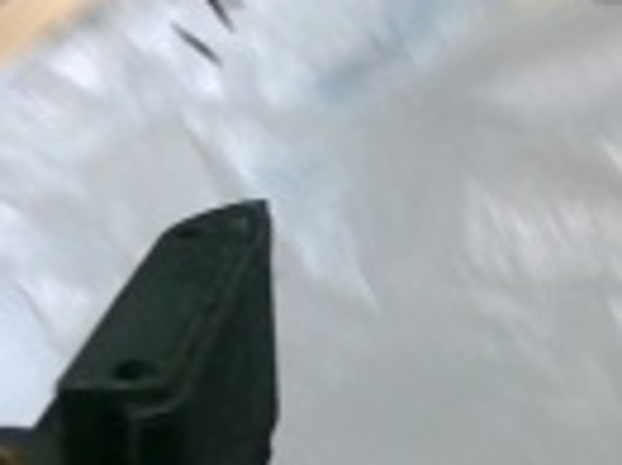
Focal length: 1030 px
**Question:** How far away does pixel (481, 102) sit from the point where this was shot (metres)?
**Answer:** 0.388 m

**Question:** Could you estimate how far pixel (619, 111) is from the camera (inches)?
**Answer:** 14.5 in

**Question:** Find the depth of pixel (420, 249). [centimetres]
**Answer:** 34.0 cm

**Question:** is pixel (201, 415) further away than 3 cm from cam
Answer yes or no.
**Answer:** yes

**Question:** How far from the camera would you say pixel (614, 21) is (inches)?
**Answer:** 16.0 in

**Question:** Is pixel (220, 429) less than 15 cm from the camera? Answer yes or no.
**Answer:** yes

